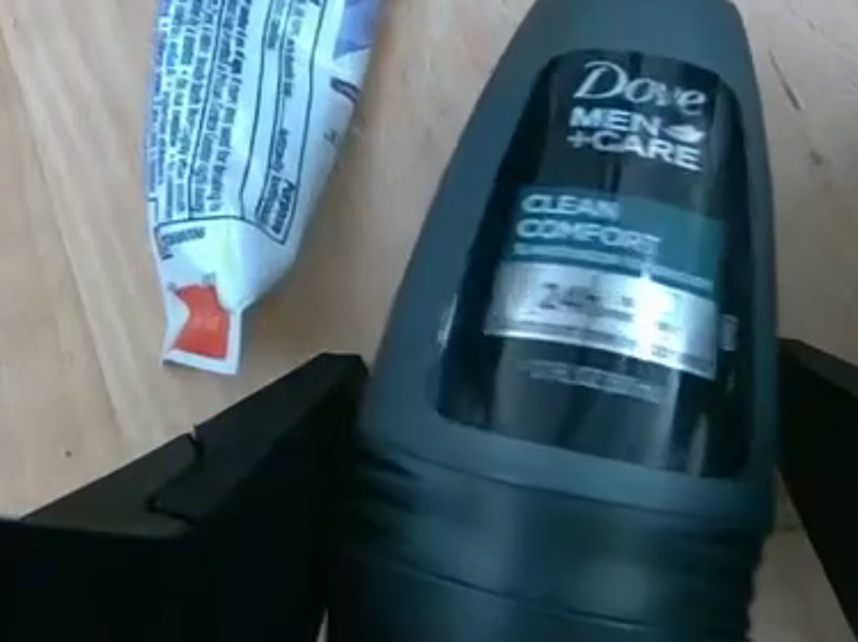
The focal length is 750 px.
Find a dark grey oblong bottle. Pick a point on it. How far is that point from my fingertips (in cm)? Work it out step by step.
Where the fingertips would meet: pixel (568, 367), depth ≈ 11.0 cm
Dark grey oblong bottle: pixel (563, 491), depth ≈ 7.3 cm
Ahead = object depth - fingertip depth = 7.3 - 11.0 = -3.7 cm
Right of the fingertips ≈ -0.4 cm
Down from the fingertips ≈ 0.6 cm
Distance = sqrt(ahead^2 + right^2 + down^2) = sqrt((-3.7)^2 + (-0.4)^2 + 0.6^2) = 3.8 cm
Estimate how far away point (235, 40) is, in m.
0.104
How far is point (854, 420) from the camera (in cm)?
8.4
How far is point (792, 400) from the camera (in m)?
0.098
